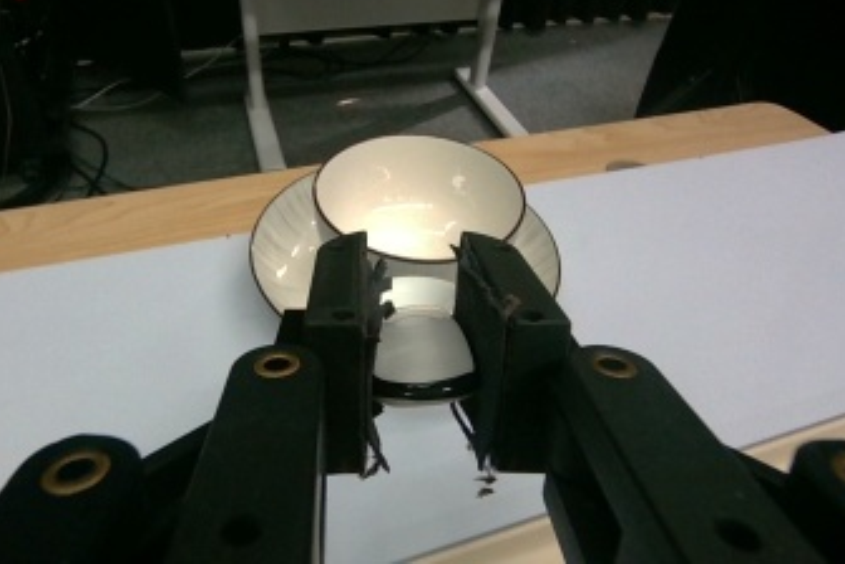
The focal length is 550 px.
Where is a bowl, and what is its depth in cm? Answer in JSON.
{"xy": [411, 190], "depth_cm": 33.9}
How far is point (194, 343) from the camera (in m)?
0.30
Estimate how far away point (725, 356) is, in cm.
30.9
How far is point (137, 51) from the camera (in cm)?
157.8
